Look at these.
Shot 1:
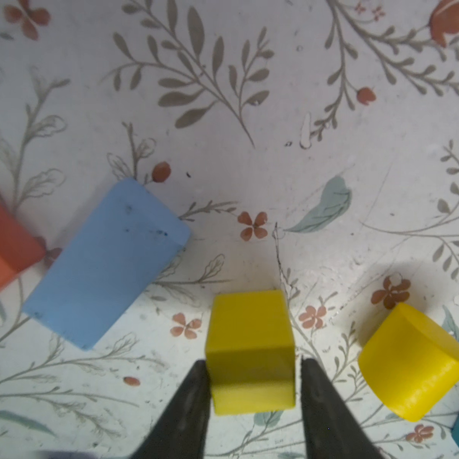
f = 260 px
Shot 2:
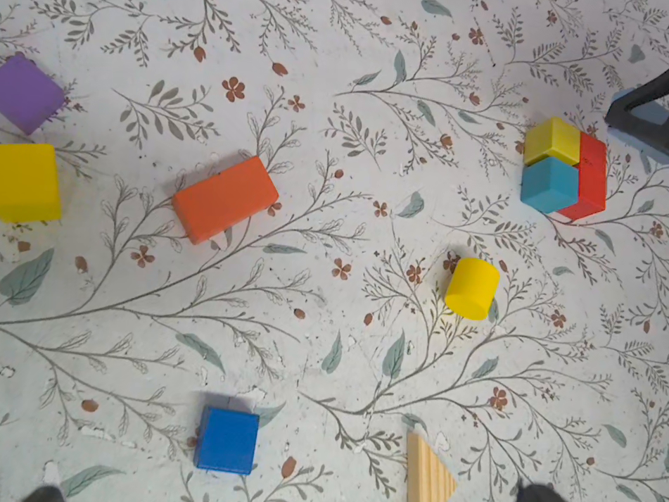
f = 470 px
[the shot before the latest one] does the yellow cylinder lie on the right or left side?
right
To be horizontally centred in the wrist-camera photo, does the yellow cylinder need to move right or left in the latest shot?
left
